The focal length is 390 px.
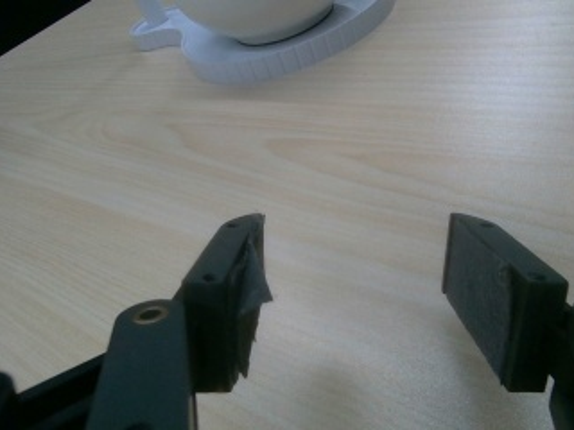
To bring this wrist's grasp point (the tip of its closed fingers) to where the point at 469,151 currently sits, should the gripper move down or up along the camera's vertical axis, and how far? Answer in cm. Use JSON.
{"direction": "up", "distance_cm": 3.4}

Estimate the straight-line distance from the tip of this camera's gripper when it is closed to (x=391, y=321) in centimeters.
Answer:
3.6

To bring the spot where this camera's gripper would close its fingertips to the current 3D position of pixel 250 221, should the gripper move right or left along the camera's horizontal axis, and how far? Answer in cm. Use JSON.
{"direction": "left", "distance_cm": 2.7}

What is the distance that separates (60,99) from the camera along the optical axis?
0.370 metres

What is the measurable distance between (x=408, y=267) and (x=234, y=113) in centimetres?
15.8

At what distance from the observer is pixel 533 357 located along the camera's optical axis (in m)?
0.065

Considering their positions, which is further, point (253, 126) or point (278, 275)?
point (253, 126)

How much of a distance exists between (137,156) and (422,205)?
182 millimetres

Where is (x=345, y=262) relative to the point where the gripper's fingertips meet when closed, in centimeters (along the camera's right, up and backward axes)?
(0.4, -1.2, -3.5)

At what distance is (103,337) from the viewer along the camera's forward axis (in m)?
0.165

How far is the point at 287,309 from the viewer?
142 mm

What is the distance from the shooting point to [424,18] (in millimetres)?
246

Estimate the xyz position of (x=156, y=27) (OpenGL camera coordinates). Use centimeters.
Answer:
(-11.8, 17.2, -36.7)

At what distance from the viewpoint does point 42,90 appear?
40.3cm

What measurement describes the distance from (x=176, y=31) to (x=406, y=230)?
11.86 inches

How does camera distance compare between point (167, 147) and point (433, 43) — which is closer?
point (433, 43)

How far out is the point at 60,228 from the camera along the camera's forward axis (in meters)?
0.229

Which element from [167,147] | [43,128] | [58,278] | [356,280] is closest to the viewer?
[356,280]

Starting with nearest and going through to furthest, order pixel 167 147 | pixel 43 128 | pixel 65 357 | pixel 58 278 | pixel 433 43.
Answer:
pixel 65 357 → pixel 58 278 → pixel 433 43 → pixel 167 147 → pixel 43 128

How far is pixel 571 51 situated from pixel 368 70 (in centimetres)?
10.3

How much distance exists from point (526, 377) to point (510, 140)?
12.0cm

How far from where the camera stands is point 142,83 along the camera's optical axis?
12.94 inches

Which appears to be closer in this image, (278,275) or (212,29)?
(278,275)

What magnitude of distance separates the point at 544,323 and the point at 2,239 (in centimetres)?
27.7

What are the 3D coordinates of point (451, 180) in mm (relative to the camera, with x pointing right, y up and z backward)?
(67, 14, -154)

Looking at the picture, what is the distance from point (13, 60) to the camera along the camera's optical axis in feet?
1.723

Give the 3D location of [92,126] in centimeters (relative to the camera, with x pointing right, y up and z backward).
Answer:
(-14.6, 6.7, -30.7)
